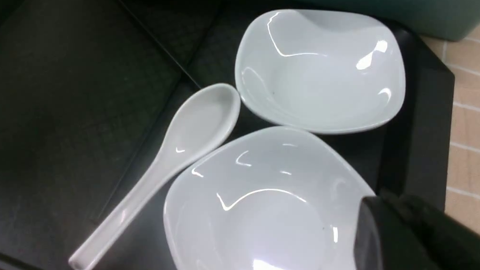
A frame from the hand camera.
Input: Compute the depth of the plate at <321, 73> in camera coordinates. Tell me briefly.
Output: Maybe 37.1 cm.
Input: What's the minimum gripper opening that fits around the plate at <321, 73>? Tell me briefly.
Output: 13.1 cm wide.
